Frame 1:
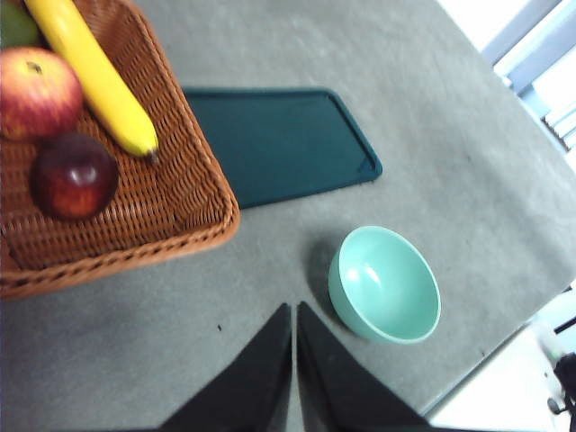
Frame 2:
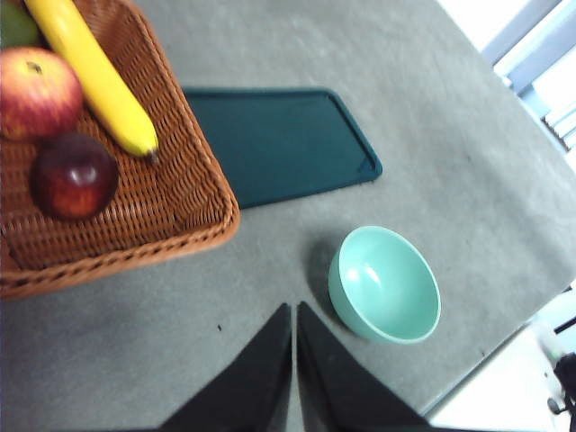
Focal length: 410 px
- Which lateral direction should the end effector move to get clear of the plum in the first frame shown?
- Right.
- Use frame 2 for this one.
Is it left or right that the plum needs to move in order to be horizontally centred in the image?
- Right.
